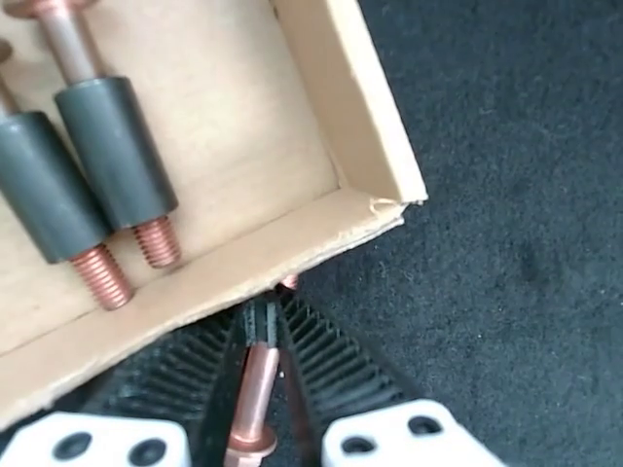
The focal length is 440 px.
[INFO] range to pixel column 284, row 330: 108mm
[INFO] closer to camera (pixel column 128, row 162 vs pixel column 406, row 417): Pixel column 406, row 417
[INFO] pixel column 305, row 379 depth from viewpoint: 92mm
